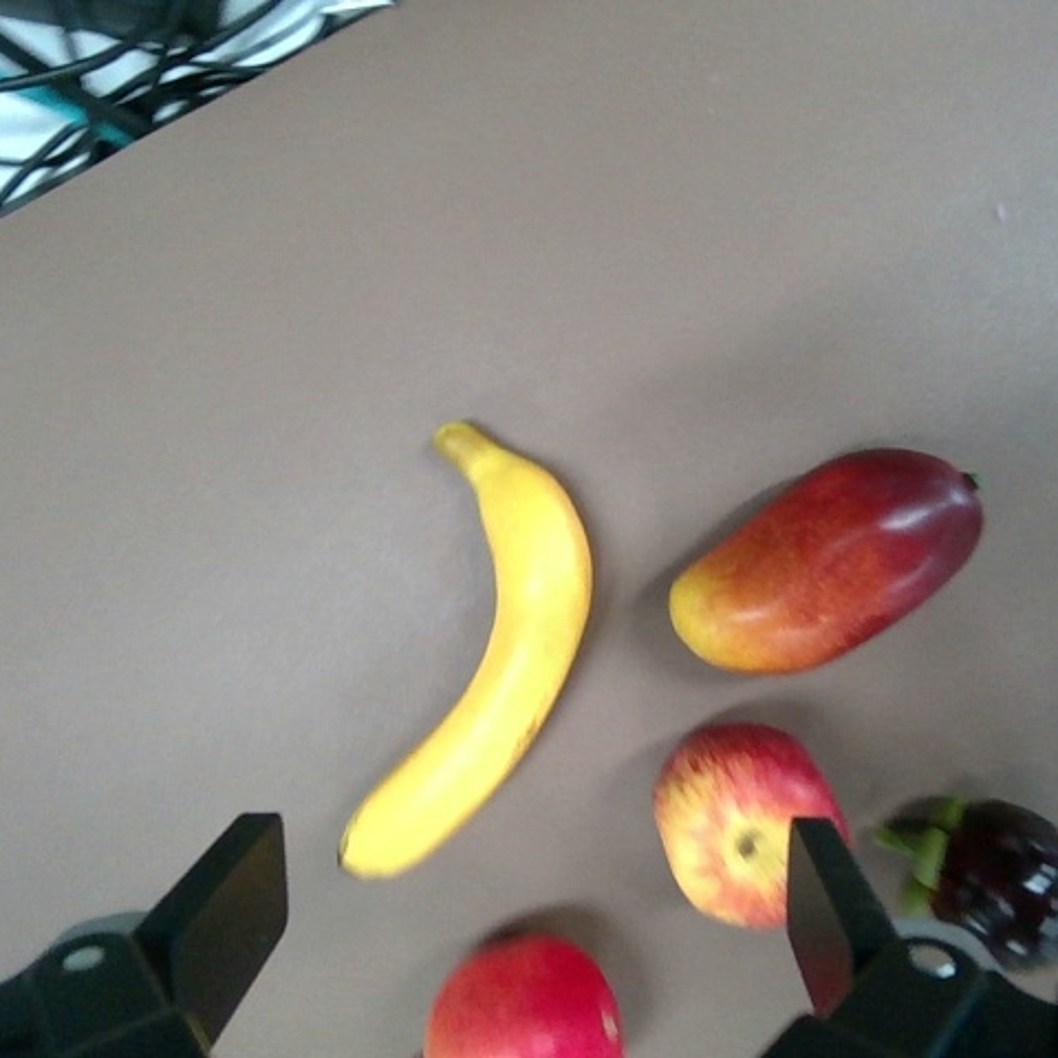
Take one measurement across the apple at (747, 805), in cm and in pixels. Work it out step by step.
Real size ≈ 7.0 cm
Edges: (689, 900), (791, 737)
Size in the image = √((791 − 689)² + (900 − 737)²) = 192 px
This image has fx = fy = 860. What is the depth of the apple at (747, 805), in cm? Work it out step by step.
Depth = focal length × real size ÷ size in the image = 860 × 7.0 ÷ 192 = 31.4 cm
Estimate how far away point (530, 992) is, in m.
0.323
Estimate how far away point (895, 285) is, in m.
0.347
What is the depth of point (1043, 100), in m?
0.339
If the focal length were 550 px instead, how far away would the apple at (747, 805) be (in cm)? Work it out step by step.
Depth = focal length × real size ÷ size in the image = 550 × 7.0 ÷ 192 = 20.1 cm
